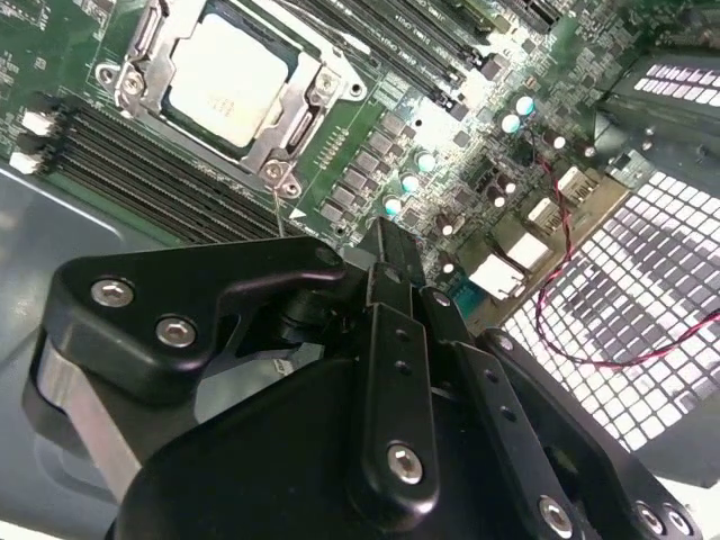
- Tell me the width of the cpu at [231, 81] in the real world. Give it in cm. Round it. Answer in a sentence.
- The breadth of the cpu at [231, 81] is about 4 centimeters.
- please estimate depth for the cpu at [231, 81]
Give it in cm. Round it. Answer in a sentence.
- In camera coordinates, the cpu at [231, 81] has a depth of 19 centimeters.
